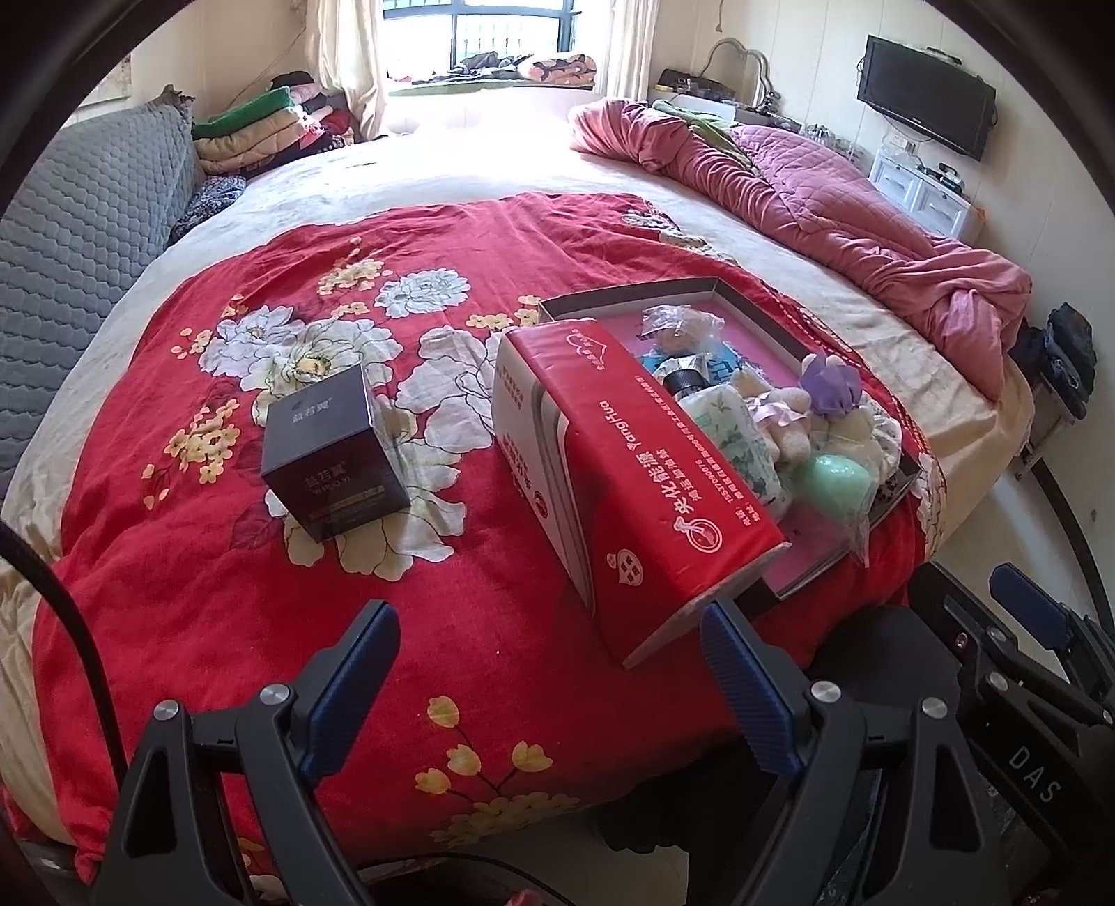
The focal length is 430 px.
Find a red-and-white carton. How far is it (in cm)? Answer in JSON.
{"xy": [648, 517], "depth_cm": 16.8}
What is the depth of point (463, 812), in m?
0.169
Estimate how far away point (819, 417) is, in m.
0.261
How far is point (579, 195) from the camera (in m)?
0.633
